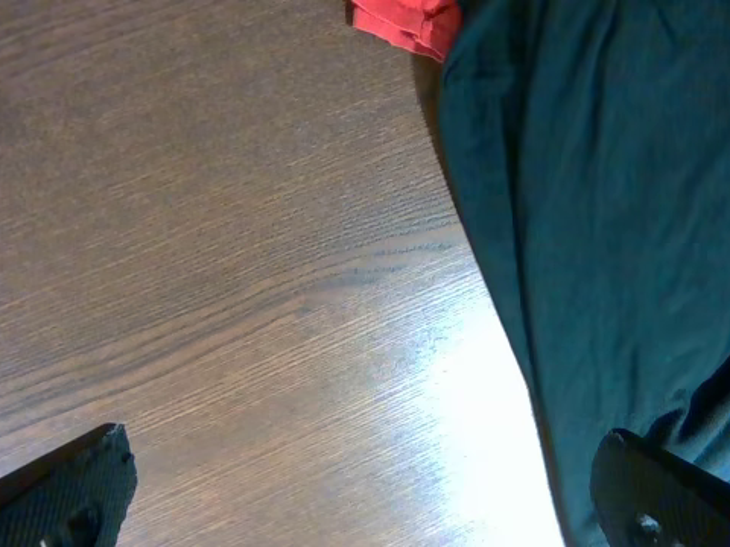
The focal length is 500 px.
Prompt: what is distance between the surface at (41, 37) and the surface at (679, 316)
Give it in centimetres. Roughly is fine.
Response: Looks like 41 cm.

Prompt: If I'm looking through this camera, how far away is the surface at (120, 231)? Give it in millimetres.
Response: Roughly 264 mm.

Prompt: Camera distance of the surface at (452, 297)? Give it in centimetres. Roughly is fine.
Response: About 31 cm.

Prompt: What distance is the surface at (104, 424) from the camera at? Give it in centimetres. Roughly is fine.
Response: Around 28 cm.

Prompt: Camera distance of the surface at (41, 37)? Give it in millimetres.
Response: Maybe 242 mm.

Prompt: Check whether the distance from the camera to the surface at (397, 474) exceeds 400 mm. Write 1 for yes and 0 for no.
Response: 0

